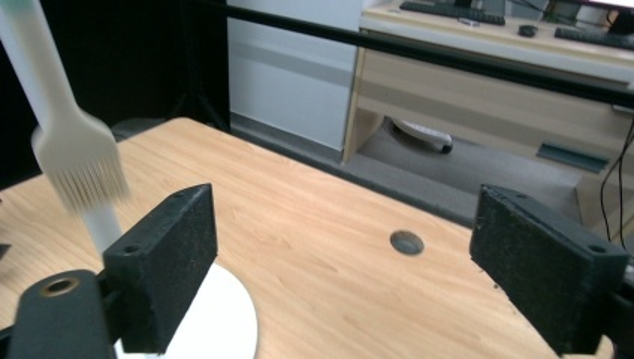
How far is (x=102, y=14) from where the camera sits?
1.346m

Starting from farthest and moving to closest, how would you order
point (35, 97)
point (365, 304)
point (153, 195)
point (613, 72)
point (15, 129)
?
point (15, 129) → point (613, 72) → point (153, 195) → point (365, 304) → point (35, 97)

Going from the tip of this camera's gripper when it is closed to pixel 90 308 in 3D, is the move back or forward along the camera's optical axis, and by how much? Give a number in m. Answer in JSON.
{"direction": "back", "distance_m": 0.059}

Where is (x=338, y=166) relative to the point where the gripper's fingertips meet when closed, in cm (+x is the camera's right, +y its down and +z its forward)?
(11.2, -7.9, 159.7)

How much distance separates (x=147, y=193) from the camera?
0.500m

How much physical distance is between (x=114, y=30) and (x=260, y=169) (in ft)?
4.291

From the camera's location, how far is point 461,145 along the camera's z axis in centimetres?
202.9

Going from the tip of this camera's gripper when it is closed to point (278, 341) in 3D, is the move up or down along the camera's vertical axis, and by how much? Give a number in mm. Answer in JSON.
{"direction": "down", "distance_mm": 159}

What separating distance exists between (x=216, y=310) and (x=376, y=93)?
1.313 meters

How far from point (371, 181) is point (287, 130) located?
0.558m

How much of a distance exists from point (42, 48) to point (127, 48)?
162.9 cm

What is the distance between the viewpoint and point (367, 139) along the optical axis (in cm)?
197.2

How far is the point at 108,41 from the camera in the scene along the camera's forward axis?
4.606 ft

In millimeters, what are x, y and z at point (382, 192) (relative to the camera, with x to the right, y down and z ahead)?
(321, 58, 1570)

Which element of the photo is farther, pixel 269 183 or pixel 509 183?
pixel 509 183

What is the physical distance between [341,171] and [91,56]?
1230 mm

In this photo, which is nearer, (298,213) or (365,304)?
(365,304)

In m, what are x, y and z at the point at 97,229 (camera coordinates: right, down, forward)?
(-0.144, 0.033, 0.213)

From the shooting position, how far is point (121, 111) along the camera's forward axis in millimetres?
1589

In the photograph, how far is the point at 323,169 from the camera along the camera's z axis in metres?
1.685

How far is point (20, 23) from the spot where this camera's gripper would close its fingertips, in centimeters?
16.0

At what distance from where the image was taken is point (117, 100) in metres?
1.547

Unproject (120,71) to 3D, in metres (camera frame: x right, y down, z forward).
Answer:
(-0.910, -0.509, 1.501)

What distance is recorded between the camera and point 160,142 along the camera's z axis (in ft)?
2.030

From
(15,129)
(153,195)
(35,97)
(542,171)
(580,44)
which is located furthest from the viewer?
(542,171)

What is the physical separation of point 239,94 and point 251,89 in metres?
0.111
